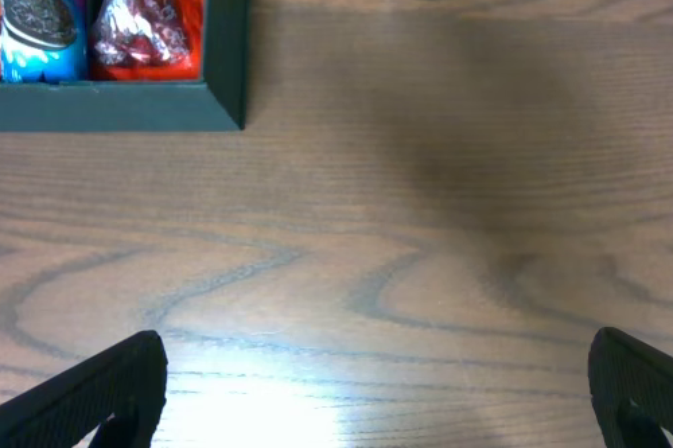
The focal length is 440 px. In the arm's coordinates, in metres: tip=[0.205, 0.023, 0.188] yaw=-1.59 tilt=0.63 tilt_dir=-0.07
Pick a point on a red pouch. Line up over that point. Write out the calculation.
Red pouch: pixel (147, 31)
Spot straight below the gripper: (360, 317)
Offset right in the image ≈ -0.136 m
Offset up in the image ≈ 0.176 m
Image right, in the arm's axes = (cos(yaw), sin(yaw)) = (cos(-1.59), sin(-1.59)) = (-0.019, -1.000)
Image up, in the arm's axes = (-sin(yaw), cos(yaw)) = (1.000, -0.019)
Move = offset right × image right + offset up × image up = -0.136 × (-0.019, -1.000) + 0.176 × (1.000, -0.019) = (0.179, 0.133) m
Target = tip + move = (0.205, 0.023) + (0.179, 0.133) = (0.384, 0.156) m
Length of the move = √(0.179² + 0.133²) = 0.223 m
Lined up to begin with (within 0.02 m)? 0.223 ≥ 0.02, so no
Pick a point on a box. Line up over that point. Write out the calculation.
Box: pixel (201, 105)
Spot straight below the gripper: (360, 317)
Offset right in the image ≈ -0.096 m
Offset up in the image ≈ 0.124 m
Image right, in the arm's axes = (cos(yaw), sin(yaw)) = (cos(-1.59), sin(-1.59)) = (-0.019, -1.000)
Image up, in the arm's axes = (-sin(yaw), cos(yaw)) = (1.000, -0.019)
Move = offset right × image right + offset up × image up = -0.096 × (-0.019, -1.000) + 0.124 × (1.000, -0.019) = (0.126, 0.094) m
Target = tip + move = (0.205, 0.023) + (0.126, 0.094) = (0.331, 0.117) m
Length of the move = √(0.126² + 0.094²) = 0.157 m
Lined up to begin with (within 0.02 m)? 0.157 ≥ 0.02, so no
